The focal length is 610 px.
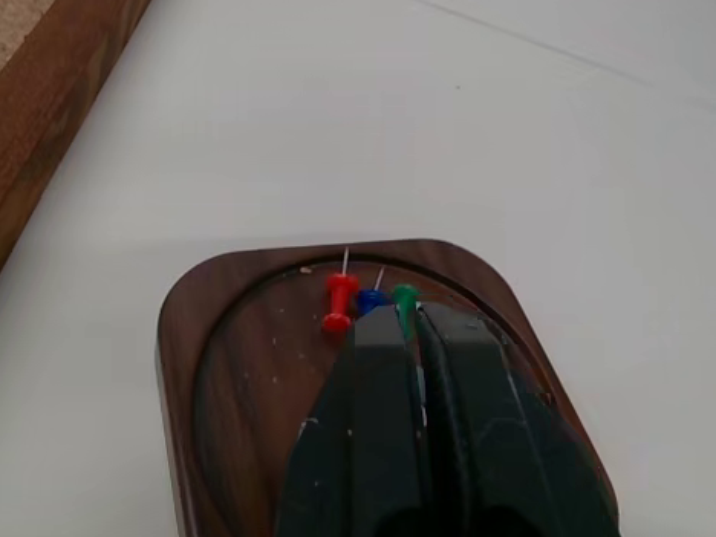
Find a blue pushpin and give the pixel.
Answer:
[369,302]

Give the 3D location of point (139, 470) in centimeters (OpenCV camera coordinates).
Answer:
(-4.3, 4.0, 11.8)

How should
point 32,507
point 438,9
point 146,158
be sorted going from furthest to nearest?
point 438,9 > point 146,158 > point 32,507

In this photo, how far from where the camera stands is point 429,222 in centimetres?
18.4

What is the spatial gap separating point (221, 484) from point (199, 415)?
0.048 ft

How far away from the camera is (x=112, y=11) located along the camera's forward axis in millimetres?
179

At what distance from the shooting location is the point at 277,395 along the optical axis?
0.127 meters

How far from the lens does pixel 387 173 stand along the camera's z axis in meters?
0.193

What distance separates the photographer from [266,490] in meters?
0.115

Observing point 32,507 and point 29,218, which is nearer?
point 32,507

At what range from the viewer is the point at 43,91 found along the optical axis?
0.152m

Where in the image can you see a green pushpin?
[404, 299]

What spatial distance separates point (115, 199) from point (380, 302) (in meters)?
0.073

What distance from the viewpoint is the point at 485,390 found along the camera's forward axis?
69mm

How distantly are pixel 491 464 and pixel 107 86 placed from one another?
0.538ft

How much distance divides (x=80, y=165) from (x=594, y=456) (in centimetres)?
15.1

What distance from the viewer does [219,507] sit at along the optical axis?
110 millimetres

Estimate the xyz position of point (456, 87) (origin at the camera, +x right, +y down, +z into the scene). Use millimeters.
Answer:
(39, -71, 237)

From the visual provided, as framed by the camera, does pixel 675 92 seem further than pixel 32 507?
Yes

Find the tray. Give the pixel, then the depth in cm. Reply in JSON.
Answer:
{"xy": [250, 410], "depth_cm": 12.4}
